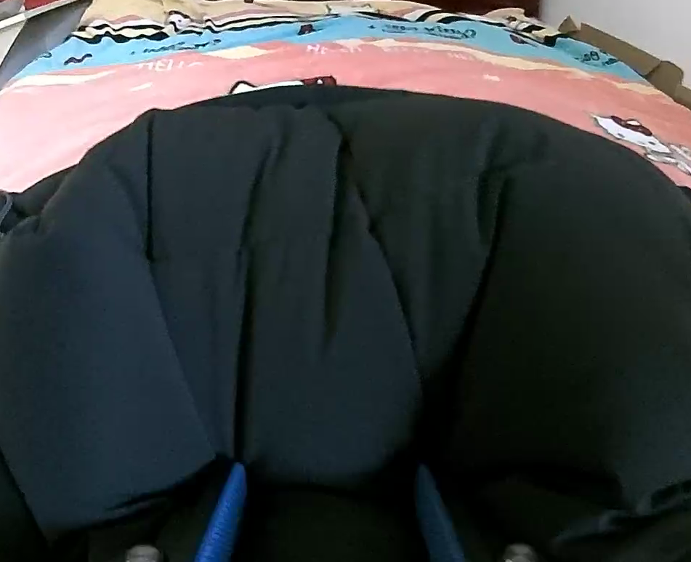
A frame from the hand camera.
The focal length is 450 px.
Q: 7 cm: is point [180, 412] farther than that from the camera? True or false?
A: true
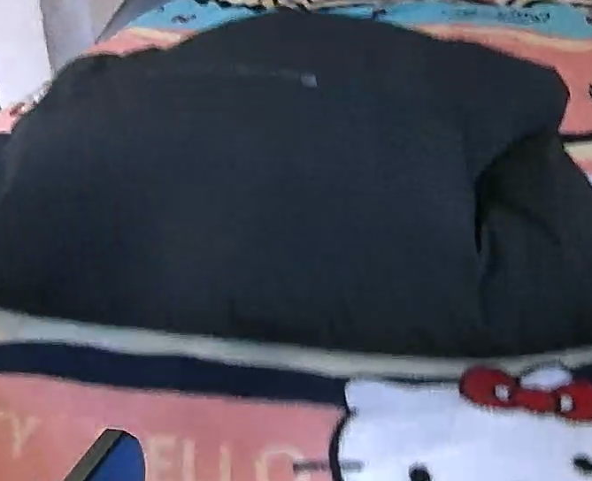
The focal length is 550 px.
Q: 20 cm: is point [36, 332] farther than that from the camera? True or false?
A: true
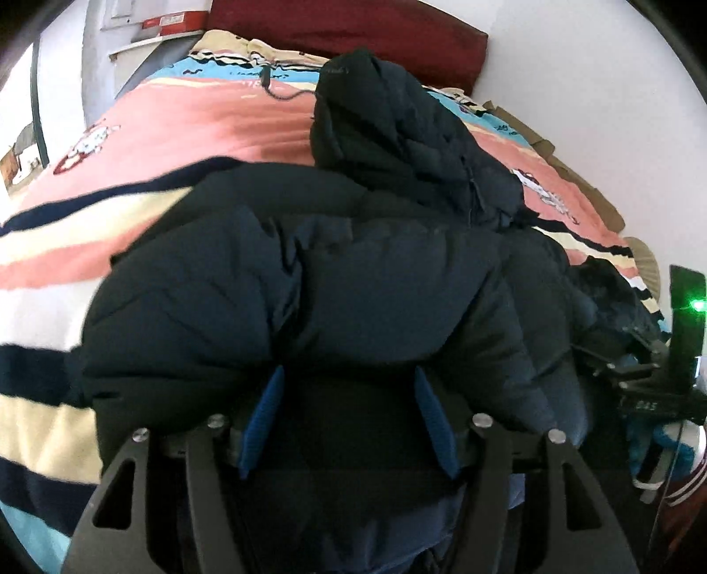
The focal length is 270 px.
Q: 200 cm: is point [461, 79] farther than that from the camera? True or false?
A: false
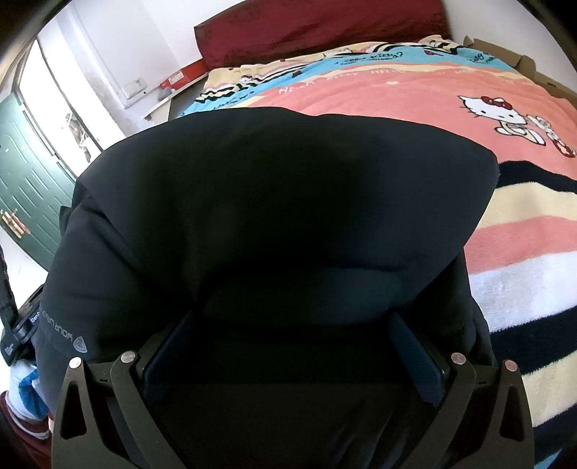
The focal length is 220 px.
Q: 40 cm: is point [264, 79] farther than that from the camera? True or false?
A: true
